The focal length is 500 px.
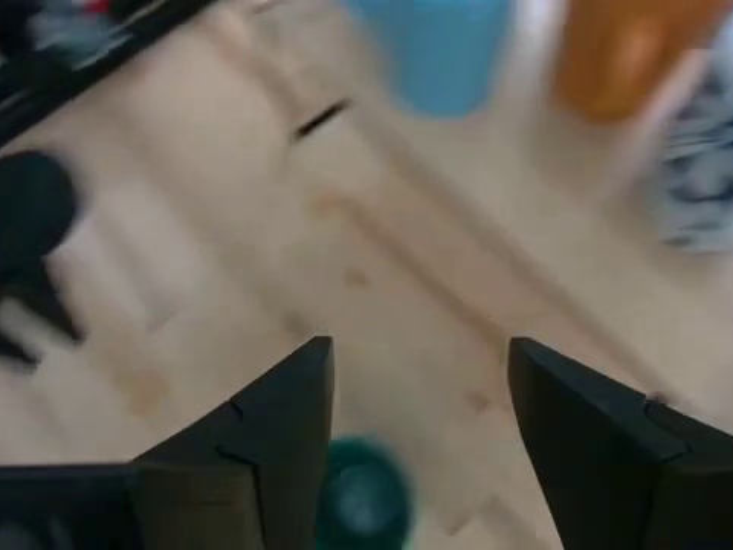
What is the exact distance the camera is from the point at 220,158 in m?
0.488

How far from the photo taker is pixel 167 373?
1.363 feet

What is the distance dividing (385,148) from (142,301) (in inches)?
10.27

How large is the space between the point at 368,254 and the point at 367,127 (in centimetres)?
13.6

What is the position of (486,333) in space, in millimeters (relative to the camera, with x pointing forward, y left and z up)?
(403, -99, -48)

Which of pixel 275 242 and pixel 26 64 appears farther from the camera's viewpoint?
pixel 26 64

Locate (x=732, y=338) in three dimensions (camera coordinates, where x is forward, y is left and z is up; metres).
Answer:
(0.245, -0.189, -0.033)

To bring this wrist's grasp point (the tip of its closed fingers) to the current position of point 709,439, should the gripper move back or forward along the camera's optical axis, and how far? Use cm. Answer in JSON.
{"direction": "back", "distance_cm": 4.5}

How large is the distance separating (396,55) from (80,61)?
413 millimetres

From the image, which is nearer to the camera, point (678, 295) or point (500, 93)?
point (678, 295)

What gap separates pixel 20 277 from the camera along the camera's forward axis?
0.938 ft

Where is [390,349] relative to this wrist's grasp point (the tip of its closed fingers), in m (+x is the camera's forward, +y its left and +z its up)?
(0.298, -0.005, -0.042)

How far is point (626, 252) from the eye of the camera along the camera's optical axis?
267 millimetres

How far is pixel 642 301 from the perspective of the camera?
0.256 metres

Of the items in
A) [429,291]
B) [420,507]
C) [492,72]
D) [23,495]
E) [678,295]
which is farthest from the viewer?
[429,291]

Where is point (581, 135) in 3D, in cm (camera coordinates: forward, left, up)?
(29.6, -13.1, 8.5)

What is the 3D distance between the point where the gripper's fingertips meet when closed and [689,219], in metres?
0.204

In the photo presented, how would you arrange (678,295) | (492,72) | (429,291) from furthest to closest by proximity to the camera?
(429,291) → (492,72) → (678,295)

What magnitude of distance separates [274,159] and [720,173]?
375 millimetres

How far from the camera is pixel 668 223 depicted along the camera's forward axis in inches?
10.34

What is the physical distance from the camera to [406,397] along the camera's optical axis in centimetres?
39.1

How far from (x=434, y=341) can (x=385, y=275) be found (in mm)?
71

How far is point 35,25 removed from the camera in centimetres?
49.5

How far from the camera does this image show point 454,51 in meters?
0.249

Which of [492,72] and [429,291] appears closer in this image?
[492,72]

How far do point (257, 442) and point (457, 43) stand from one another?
0.236m

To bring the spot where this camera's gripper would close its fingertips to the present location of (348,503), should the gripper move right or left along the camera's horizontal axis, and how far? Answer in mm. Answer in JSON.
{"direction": "left", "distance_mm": 25}
